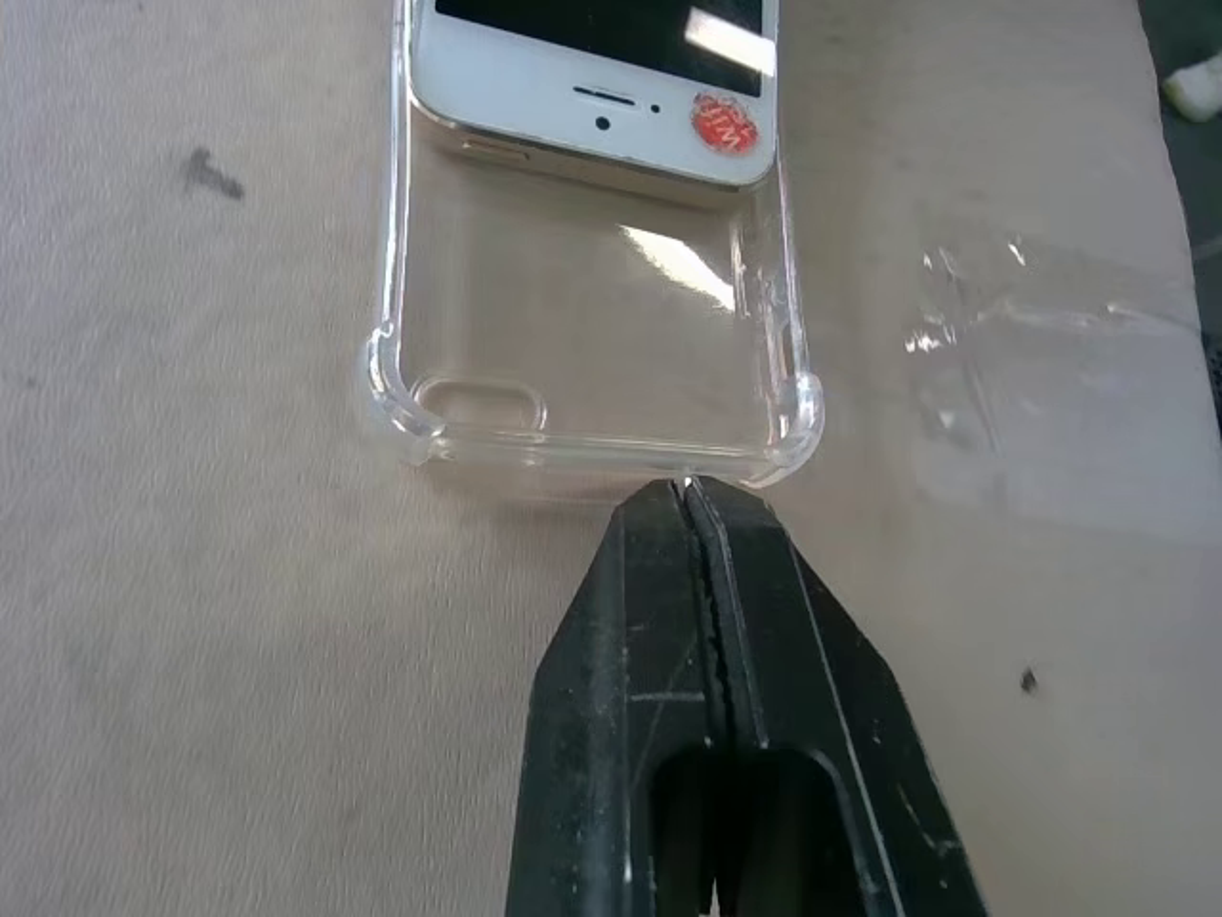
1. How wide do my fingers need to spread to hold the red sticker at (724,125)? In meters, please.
0.012 meters
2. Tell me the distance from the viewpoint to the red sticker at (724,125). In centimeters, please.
12.2 centimeters
